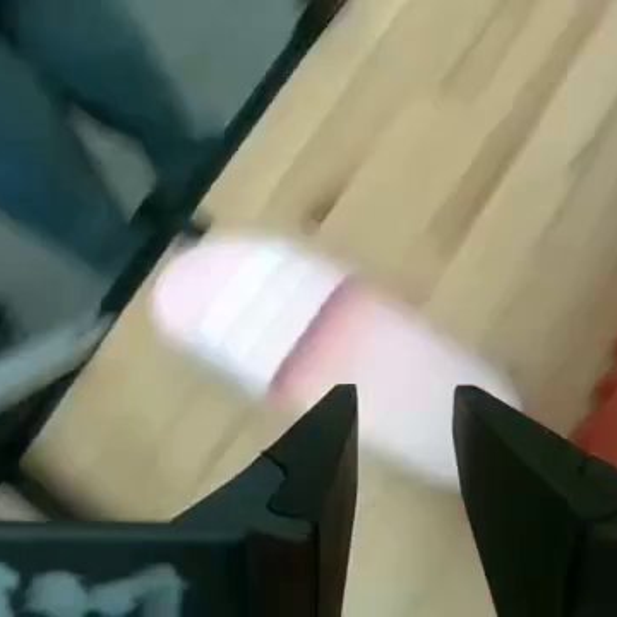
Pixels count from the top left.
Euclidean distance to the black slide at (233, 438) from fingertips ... No black slide visible
